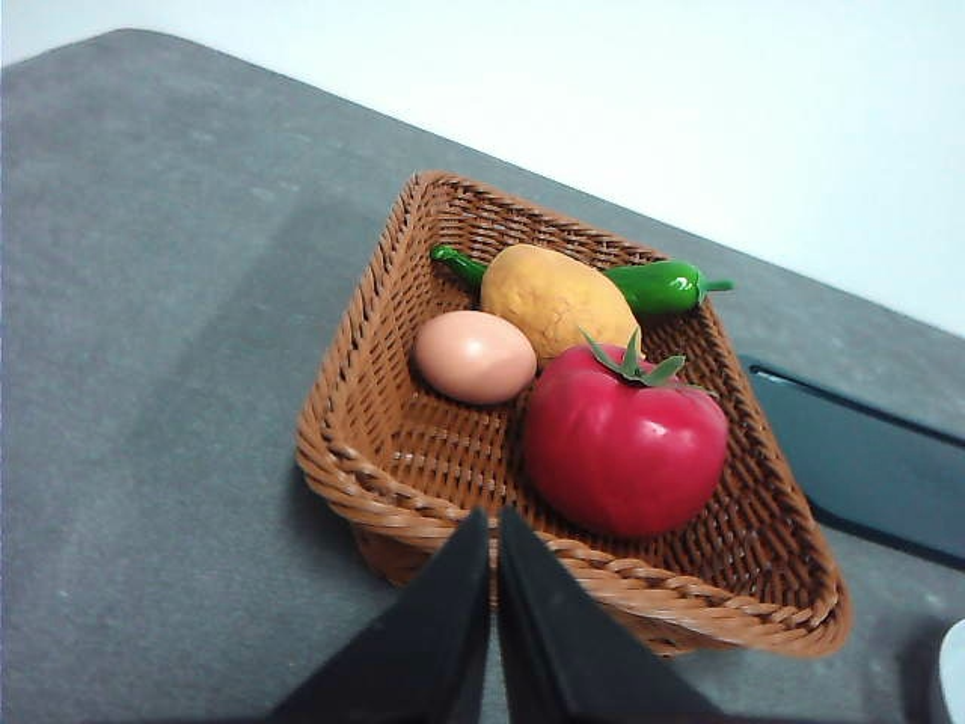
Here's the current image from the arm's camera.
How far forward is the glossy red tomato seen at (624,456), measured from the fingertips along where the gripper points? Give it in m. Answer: Estimated 0.12 m.
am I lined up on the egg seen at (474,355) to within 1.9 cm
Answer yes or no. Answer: no
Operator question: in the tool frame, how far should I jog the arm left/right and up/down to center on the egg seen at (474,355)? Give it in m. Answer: Move 0.01 m to the left and 0.03 m down.
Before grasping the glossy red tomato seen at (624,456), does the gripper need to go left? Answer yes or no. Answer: no
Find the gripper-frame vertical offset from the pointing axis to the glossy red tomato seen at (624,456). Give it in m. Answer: Move the gripper 0.05 m down.
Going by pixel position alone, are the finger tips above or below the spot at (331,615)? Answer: The finger tips appear above the spot at (331,615) in the image.
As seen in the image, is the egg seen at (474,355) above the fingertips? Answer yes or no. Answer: Yes.
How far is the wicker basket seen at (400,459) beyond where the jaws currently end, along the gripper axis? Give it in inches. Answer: 6 in more.
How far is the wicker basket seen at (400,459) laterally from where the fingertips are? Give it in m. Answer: I'd say 0.04 m to the left.
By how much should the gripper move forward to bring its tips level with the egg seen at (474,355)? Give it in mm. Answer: Still 184 mm.
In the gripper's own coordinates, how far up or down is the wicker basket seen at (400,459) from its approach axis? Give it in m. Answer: It's 0.07 m down in the gripper's frame.
